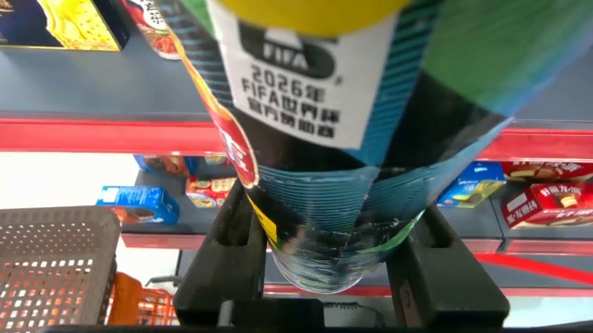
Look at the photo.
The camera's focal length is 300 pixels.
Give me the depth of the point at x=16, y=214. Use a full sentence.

The point at x=16, y=214 lies at roughly 31.4 cm from the camera.

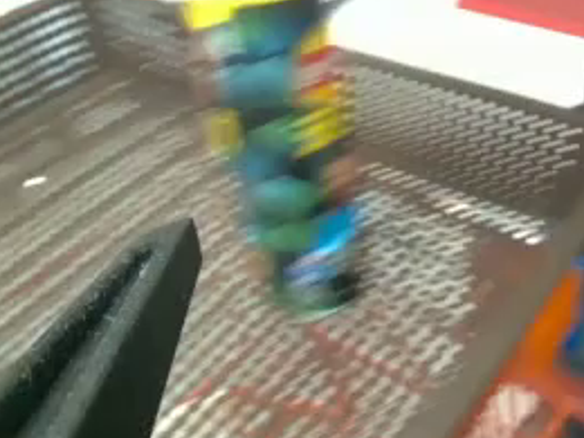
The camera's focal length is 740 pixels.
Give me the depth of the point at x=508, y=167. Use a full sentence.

The point at x=508, y=167 lies at roughly 51.3 cm from the camera.

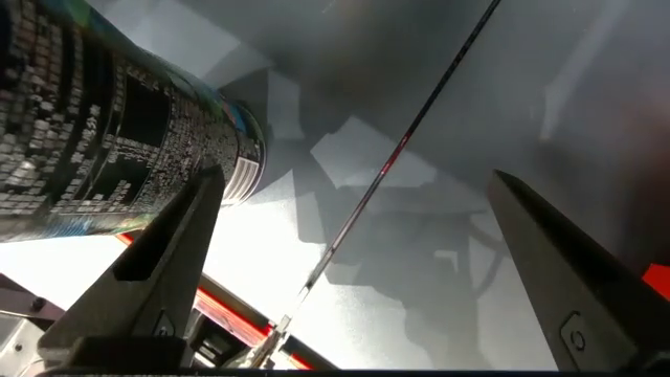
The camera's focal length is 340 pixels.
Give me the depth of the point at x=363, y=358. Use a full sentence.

The point at x=363, y=358 lies at roughly 19.0 cm from the camera.

